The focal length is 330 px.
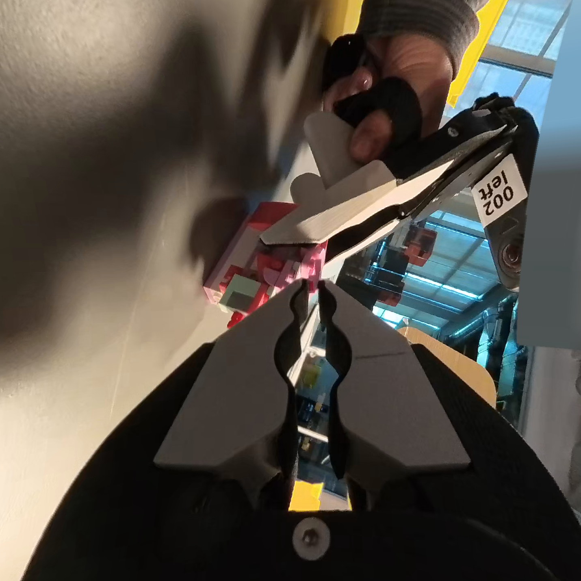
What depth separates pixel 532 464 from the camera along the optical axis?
2.29 inches

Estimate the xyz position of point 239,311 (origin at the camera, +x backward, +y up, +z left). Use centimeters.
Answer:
(-14.6, -1.0, 2.2)

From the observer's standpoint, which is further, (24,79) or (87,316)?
(87,316)

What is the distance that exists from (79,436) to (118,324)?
1.49 inches

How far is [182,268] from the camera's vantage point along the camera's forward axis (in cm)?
13.4

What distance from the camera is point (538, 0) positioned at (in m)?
2.37

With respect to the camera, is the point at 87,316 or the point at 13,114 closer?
the point at 13,114

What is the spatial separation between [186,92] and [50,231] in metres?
0.06

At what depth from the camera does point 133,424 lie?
0.07m

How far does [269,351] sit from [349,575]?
5.6 centimetres

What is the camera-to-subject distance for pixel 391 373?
8.2cm

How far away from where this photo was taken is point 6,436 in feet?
0.27

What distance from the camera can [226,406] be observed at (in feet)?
0.25

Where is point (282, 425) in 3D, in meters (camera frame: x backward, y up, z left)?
(-0.070, -0.030, 0.001)

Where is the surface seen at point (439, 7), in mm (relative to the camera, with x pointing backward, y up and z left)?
(-171, 142, -76)

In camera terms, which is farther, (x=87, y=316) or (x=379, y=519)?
(x=87, y=316)

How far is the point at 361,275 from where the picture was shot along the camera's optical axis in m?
4.92

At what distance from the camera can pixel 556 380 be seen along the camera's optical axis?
2.67 metres

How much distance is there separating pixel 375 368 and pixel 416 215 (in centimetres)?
16.5

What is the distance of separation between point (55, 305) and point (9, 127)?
0.04 m

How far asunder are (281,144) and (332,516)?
0.18 meters
